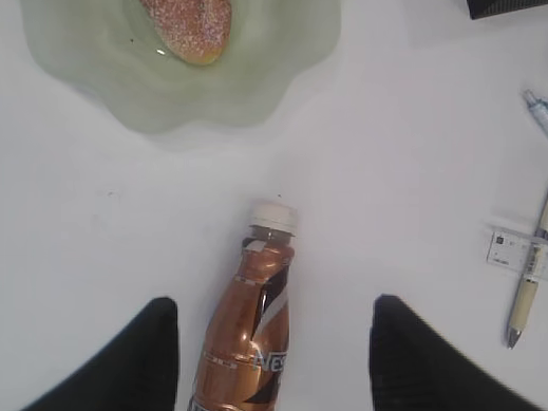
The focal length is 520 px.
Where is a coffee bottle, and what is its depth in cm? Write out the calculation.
Location: (243, 361)
Edges: (211, 319), (289, 338)
Span in the image = √((289 - 211)² + (338 - 319)²) = 80 px
Physical span ≈ 5.4 cm
Distance from the camera = focal length × physical span / span in the image = 520 × 5.4 / 80 = 35.1 cm
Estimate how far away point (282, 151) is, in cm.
39.5
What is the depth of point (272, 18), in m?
0.391
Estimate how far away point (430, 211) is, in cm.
40.4
